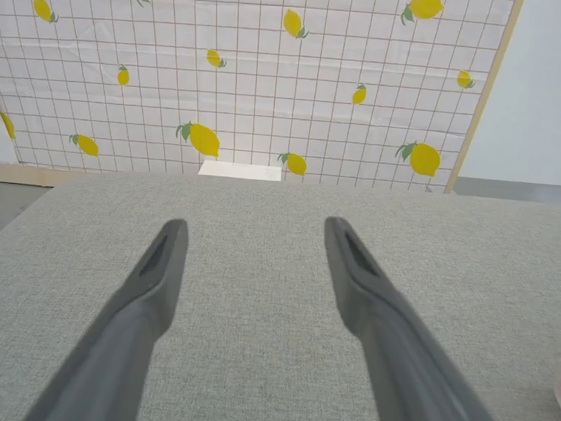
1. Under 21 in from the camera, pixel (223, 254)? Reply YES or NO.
YES
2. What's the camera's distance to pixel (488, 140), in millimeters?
around 1128 mm
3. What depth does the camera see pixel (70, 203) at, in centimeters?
around 38.1 cm
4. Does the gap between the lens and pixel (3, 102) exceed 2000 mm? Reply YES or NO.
NO
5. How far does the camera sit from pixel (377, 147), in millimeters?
around 937 mm
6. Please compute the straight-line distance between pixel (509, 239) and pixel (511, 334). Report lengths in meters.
around 0.139 m
